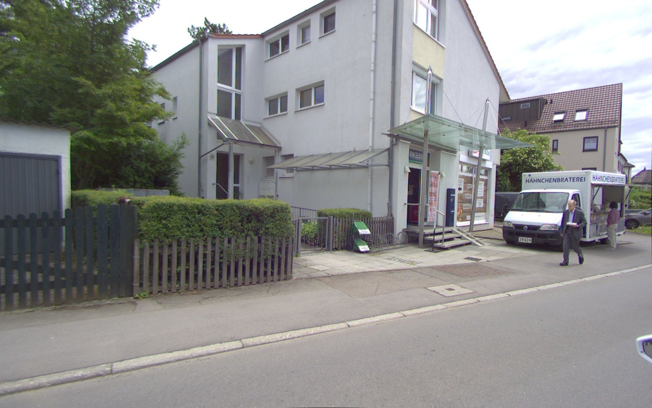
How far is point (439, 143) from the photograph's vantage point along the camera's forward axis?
1334 centimetres

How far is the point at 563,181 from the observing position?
12310mm

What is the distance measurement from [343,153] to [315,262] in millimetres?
5651

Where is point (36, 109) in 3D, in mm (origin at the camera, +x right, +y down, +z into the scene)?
(-10012, -3181, 11454)

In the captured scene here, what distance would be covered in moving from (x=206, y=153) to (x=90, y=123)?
14.1 feet

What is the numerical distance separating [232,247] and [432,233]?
7.60 m

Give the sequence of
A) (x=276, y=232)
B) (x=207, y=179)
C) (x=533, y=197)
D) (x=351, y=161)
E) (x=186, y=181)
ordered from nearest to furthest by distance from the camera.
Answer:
(x=276, y=232) → (x=351, y=161) → (x=533, y=197) → (x=207, y=179) → (x=186, y=181)

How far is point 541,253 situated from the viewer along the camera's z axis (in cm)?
1015

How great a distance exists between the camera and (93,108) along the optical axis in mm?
9775

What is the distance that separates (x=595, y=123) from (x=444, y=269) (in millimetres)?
33094

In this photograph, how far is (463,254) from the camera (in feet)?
31.0

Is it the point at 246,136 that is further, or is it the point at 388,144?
the point at 246,136

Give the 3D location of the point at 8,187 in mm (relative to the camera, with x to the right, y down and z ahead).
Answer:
(-6874, -392, 7177)

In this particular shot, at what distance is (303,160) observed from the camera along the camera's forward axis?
12.1m

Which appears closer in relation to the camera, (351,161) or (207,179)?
(351,161)

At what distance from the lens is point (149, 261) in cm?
512

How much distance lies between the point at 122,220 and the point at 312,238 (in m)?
5.55

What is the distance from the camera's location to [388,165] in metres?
11.1

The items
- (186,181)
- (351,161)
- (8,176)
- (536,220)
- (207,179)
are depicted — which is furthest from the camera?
(186,181)

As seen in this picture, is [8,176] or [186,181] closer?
[8,176]

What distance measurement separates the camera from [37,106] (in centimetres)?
1165

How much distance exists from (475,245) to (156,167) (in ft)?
37.7

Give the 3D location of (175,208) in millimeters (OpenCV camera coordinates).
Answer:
(-2380, 26, 5200)
